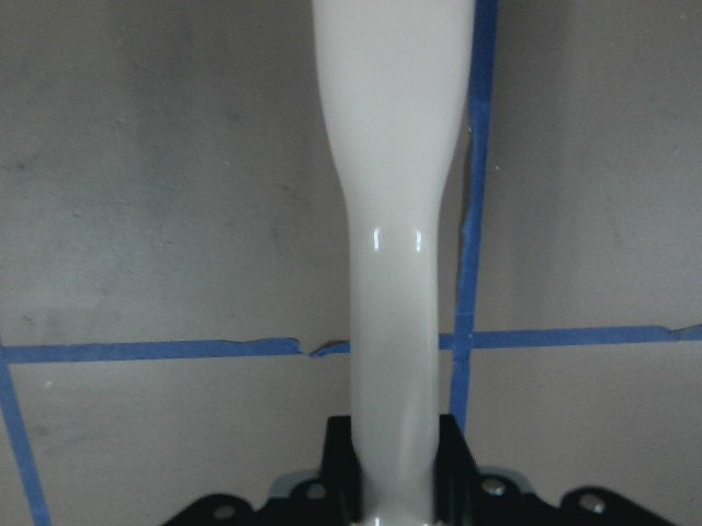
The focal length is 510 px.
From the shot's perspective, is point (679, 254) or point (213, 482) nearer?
point (679, 254)

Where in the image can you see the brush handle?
[400, 219]

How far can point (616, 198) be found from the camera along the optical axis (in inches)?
9.29

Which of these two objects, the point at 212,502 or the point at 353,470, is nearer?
the point at 212,502

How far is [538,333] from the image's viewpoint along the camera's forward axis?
26.0 centimetres

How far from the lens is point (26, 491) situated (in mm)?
285

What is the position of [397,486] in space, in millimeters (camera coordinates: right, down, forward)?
(12, 59, 136)

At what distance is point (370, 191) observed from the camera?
0.442ft

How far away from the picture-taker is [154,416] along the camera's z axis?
27.0 cm

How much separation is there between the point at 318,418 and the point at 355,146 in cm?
18.1

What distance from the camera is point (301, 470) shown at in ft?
0.939

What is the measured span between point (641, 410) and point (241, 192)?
0.242 metres

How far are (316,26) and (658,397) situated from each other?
26.4cm

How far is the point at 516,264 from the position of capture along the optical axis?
245 mm

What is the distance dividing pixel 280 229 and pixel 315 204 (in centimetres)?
2.0

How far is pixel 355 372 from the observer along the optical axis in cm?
13.8

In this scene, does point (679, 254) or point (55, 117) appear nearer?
point (55, 117)

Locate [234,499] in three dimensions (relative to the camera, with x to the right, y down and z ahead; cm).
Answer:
(-2.6, 5.1, 11.0)
